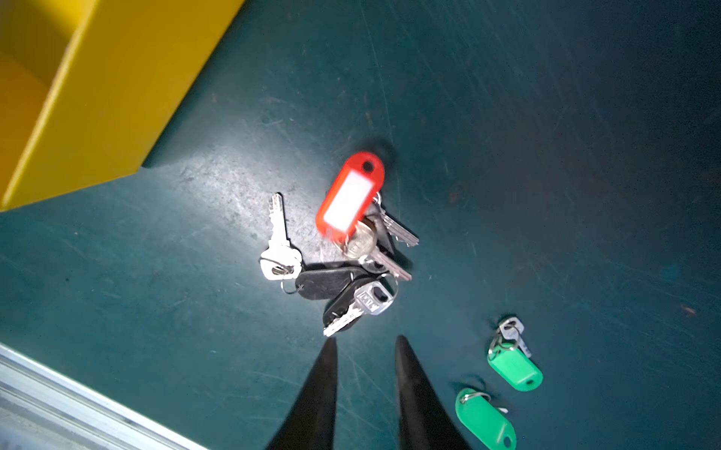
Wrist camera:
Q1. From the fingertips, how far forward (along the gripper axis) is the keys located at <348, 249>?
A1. 6.3 cm forward.

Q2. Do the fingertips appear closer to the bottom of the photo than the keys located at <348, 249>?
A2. Yes.

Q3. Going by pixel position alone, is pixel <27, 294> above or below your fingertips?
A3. Above.

